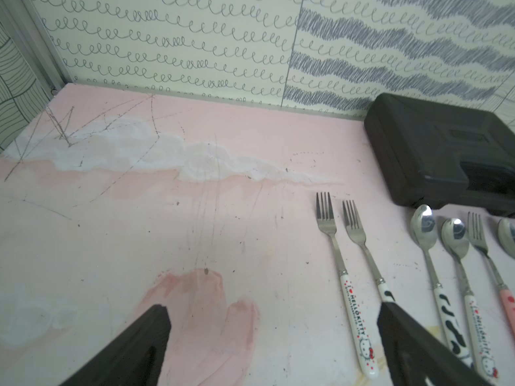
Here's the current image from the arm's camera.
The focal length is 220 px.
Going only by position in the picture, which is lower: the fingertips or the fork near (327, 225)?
the fingertips

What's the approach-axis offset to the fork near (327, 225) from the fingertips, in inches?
6.9 inches

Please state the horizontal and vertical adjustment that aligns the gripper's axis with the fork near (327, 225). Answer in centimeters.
right 6.8 centimeters, then down 7.8 centimeters

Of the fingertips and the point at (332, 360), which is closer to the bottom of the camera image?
the point at (332, 360)

